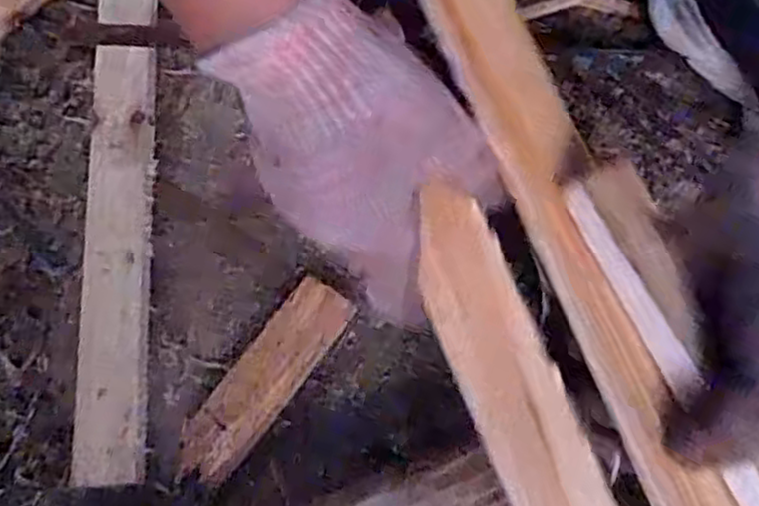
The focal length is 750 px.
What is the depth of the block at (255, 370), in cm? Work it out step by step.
Edge pixels: (331, 286), (180, 478)
Physical size ≈ 16.3 cm
Size in pixels = √((331 - 180)² + (478 - 286)²) = 244 px
Distance = focal length · physical size / size in pixels = 750 · 16.3 / 244 = 50.1 cm
